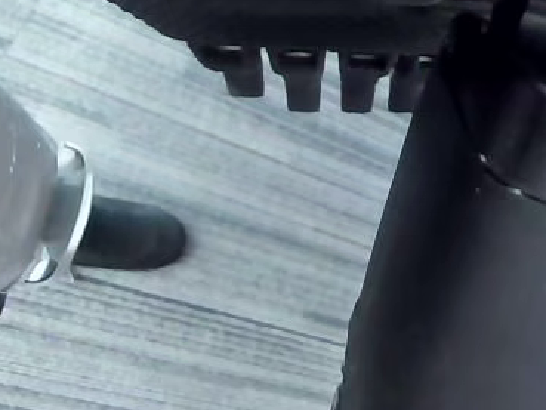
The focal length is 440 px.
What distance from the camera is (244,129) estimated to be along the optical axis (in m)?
0.576

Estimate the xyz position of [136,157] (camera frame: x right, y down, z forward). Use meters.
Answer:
(-0.150, -0.055, 0.546)

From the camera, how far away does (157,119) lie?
1.830 feet

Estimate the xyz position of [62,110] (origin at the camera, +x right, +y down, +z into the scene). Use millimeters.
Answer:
(-223, -105, 540)

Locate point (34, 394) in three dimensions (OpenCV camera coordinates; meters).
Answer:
(-0.219, 0.178, 0.491)

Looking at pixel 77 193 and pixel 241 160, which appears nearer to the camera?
pixel 77 193

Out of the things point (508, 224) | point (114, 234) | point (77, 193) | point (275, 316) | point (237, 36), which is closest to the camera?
point (508, 224)

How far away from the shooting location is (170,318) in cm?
52.4

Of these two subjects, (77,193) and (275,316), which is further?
(275,316)

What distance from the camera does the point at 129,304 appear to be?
1.702ft

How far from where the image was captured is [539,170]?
0.121 ft

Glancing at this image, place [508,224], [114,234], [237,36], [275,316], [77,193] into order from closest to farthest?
[508,224] → [237,36] → [77,193] → [114,234] → [275,316]

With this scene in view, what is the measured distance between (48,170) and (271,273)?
0.363 metres

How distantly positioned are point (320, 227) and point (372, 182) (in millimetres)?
98

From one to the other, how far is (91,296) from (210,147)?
0.201 m

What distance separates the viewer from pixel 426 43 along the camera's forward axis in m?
0.074

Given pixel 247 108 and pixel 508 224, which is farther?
pixel 247 108

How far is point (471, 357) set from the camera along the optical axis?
4.7cm

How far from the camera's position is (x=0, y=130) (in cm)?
16.8

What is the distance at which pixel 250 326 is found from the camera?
537 millimetres

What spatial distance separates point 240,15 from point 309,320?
0.515m

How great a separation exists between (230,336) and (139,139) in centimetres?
24.6

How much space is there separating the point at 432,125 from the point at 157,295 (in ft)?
1.671
